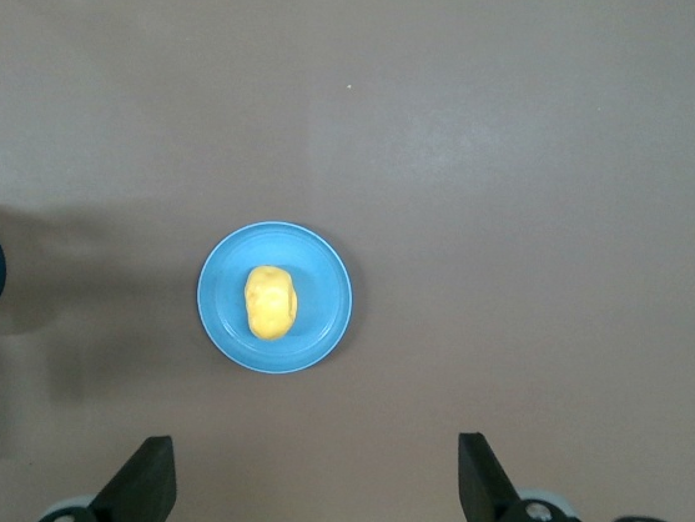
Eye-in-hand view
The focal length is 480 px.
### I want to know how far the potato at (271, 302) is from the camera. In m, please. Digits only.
0.583

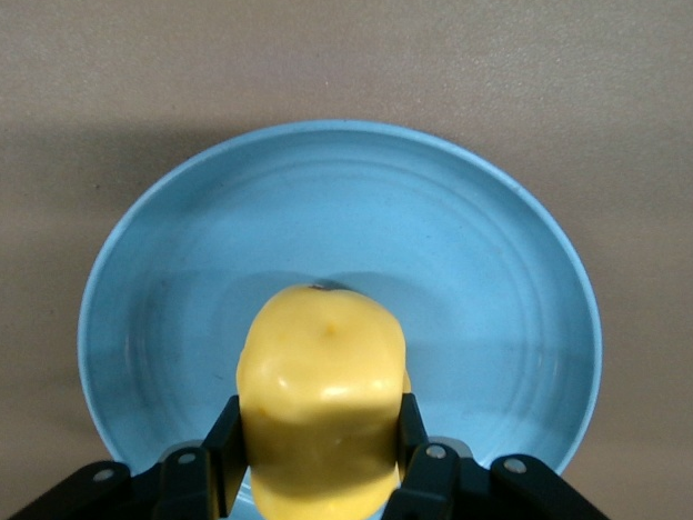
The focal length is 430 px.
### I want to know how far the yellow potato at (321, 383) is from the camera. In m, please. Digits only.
0.132

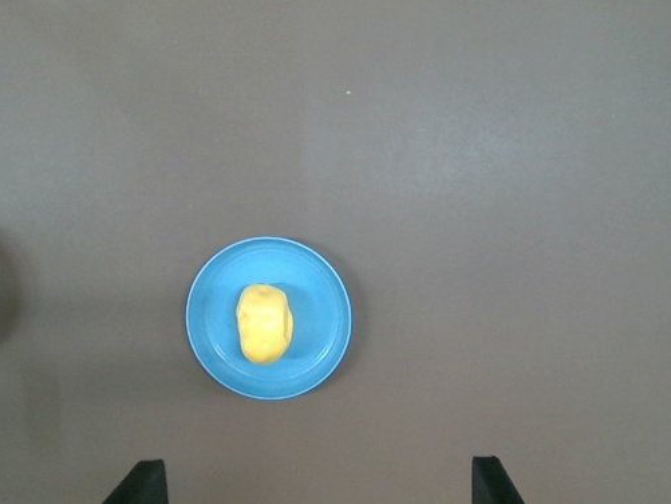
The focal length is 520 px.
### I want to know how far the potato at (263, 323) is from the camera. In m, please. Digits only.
0.585

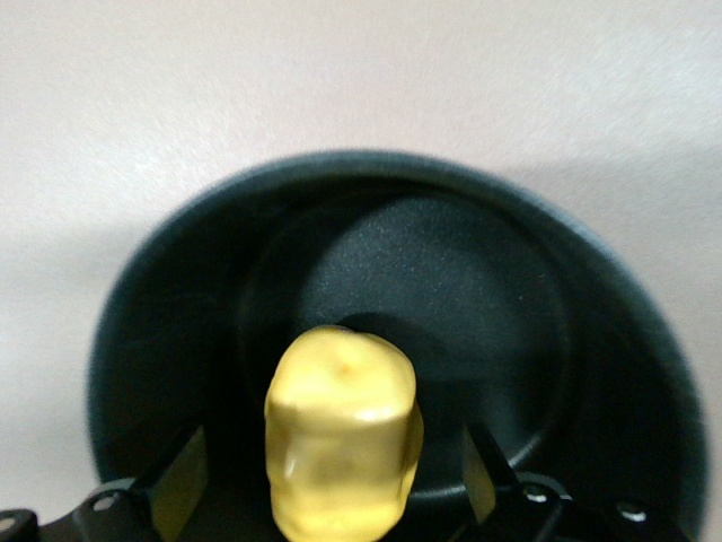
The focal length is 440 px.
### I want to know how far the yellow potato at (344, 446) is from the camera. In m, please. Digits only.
0.148

